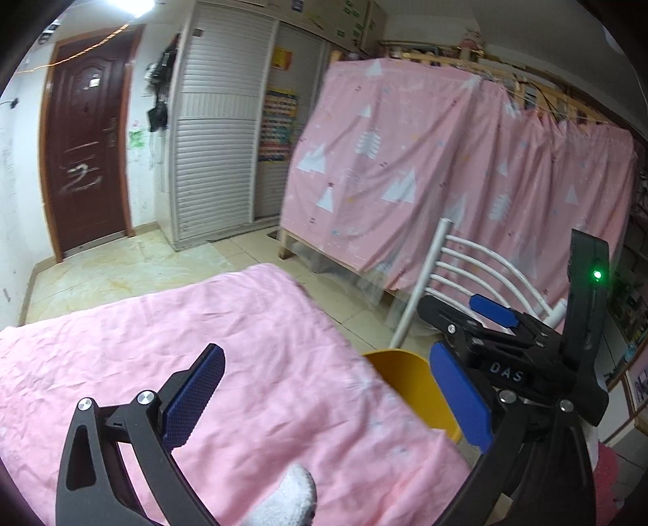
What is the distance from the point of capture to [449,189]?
3.658 feet

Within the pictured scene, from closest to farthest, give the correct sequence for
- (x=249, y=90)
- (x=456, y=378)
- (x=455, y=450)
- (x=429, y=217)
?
(x=456, y=378) < (x=455, y=450) < (x=429, y=217) < (x=249, y=90)

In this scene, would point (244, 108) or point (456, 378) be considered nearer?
point (456, 378)

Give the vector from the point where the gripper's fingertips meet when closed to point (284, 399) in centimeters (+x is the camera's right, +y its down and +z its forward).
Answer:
(-3.7, 7.8, 7.5)

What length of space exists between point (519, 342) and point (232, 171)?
206.2 centimetres

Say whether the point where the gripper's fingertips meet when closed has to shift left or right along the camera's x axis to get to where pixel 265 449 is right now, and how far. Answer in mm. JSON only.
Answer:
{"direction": "left", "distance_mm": 46}

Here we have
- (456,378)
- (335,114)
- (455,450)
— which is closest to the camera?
(456,378)

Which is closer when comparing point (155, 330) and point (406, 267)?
point (155, 330)

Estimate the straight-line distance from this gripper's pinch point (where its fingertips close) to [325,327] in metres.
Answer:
0.16

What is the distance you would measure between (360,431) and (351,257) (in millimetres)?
1292

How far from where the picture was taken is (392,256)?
1.30 meters

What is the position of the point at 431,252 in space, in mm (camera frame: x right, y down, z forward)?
(254, -56, 557)

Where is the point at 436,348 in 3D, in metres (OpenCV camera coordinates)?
(0.052, 0.034, 0.105)

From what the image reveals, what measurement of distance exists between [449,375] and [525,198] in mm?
1254

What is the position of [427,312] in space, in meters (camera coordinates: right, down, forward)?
(0.073, 0.026, 0.167)

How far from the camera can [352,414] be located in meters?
0.20

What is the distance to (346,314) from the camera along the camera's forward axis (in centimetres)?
147.7

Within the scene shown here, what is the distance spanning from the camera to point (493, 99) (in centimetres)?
79.1

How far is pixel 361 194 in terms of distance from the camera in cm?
134.3

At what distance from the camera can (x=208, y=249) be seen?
5.996 ft

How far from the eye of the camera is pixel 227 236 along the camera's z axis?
6.726 ft

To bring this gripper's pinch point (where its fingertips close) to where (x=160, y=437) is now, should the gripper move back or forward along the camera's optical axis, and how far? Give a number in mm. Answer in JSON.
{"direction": "back", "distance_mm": 81}

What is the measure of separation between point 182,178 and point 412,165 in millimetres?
1532

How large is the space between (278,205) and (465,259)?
2125mm

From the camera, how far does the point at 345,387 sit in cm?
22.1

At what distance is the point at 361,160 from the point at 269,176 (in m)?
1.11

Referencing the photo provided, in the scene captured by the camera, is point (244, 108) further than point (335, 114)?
Yes
